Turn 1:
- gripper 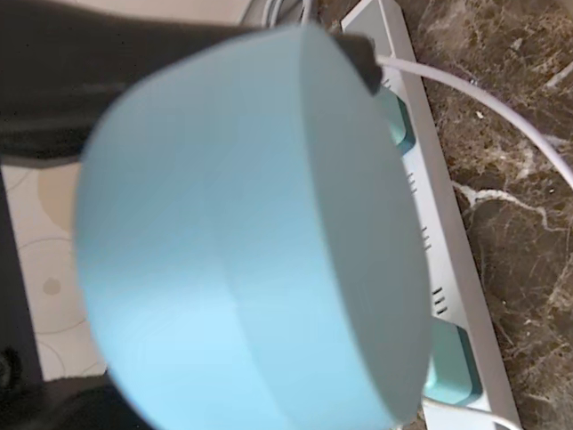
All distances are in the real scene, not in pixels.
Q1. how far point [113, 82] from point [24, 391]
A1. 73 mm

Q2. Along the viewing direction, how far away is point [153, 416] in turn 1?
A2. 58 mm

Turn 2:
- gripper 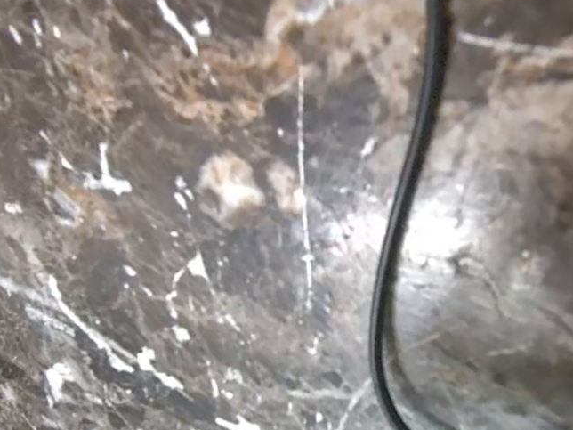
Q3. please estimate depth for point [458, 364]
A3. 101 mm

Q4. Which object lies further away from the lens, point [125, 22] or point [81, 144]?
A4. point [81, 144]

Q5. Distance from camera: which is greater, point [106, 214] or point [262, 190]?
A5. point [106, 214]

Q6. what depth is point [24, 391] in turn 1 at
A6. 123 mm

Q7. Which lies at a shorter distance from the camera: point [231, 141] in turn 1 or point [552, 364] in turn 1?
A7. point [231, 141] in turn 1

